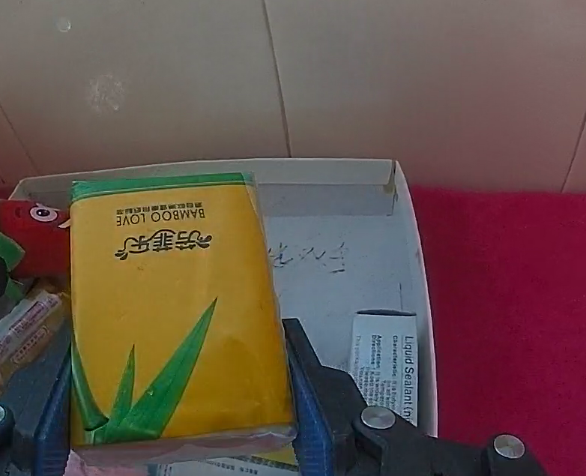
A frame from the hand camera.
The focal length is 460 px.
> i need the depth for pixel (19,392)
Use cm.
7.7 centimeters.
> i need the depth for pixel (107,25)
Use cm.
22.4 centimeters.
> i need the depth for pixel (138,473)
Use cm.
13.9 centimeters.
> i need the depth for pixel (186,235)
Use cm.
10.9 centimeters.
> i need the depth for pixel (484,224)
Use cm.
27.4 centimeters.
